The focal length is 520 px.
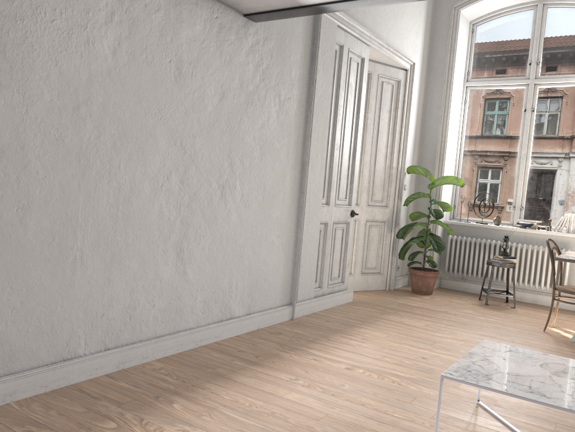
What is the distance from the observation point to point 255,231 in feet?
14.1

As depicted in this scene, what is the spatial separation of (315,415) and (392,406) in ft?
1.63

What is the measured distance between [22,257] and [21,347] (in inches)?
18.7

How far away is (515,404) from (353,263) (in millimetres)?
3316

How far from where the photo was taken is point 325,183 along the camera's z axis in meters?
5.23

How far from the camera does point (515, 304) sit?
6470 mm

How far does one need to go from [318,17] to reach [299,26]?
0.28m

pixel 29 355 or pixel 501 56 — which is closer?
pixel 29 355

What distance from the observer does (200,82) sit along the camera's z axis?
142 inches

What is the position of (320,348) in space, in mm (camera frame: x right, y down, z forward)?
(254, 1021, 4012)

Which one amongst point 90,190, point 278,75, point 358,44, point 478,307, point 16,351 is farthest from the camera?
point 478,307

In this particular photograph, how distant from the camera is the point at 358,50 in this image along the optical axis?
5505 millimetres

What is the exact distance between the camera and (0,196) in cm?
255

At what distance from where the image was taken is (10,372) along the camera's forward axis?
268cm

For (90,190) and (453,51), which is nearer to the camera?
(90,190)

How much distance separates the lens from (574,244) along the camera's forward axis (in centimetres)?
643

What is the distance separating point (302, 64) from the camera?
182 inches

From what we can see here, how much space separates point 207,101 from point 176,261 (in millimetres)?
1140

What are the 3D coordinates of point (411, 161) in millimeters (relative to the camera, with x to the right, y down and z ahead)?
(1671, -728, 7025)

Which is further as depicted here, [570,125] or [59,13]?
[570,125]

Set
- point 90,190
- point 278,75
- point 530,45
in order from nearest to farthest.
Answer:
point 90,190, point 278,75, point 530,45

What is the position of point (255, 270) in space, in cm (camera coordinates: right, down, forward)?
(-27, 46, 434)

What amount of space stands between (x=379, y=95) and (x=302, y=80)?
2.06 metres
